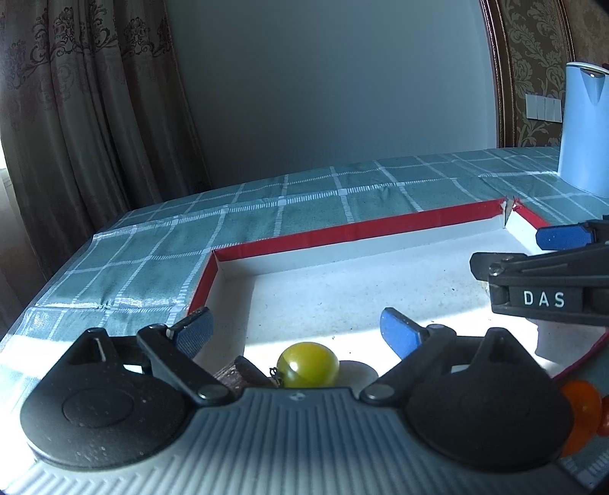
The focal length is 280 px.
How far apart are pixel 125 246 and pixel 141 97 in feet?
2.658

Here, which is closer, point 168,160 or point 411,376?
point 411,376

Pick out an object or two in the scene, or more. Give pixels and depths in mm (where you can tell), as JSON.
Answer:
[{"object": "dark brown chunk", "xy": [240, 373], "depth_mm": 135}, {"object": "yellow-green tomato", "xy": [307, 364], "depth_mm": 140}, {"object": "shallow red-rimmed white tray", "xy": [354, 230], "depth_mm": 262}, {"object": "pale blue kettle", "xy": [586, 130]}]

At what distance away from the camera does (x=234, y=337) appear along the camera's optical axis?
207 mm

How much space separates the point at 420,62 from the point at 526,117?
436 mm

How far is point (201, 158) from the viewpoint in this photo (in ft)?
3.975

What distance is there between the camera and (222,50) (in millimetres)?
948

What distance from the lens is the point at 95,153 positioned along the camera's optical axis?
2.134ft

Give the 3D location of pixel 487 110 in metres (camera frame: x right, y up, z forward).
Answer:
(0.697, 0.483, 0.784)

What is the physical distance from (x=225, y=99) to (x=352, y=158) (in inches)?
23.04

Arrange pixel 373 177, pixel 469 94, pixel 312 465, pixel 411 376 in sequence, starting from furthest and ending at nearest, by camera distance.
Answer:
pixel 469 94
pixel 373 177
pixel 411 376
pixel 312 465

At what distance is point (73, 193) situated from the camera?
63.4 cm

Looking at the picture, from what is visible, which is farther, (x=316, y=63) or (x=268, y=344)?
(x=316, y=63)

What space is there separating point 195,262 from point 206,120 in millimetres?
1020

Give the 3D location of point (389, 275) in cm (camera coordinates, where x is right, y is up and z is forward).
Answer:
(8.1, -2.9, 23.7)

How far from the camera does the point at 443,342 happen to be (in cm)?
8.1

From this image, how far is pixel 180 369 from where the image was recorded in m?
0.070

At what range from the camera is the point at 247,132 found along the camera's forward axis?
1118mm
